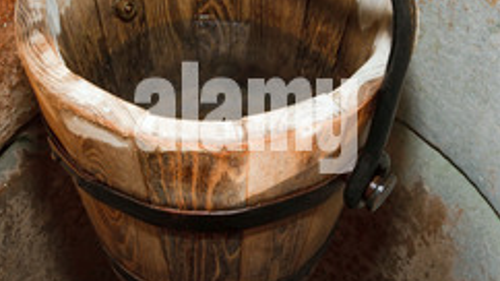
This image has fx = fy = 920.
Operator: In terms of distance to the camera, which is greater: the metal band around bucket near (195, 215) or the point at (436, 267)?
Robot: The point at (436, 267).
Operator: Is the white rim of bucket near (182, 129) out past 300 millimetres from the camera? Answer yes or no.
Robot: Yes.
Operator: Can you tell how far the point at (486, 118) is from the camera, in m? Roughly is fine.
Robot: 0.98 metres.
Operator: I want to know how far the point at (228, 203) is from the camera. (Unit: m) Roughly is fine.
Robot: 0.72 metres.
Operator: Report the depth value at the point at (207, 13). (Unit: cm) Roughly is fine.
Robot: 94 centimetres.
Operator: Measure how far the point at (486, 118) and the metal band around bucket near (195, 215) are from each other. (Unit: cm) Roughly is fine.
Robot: 40 centimetres.
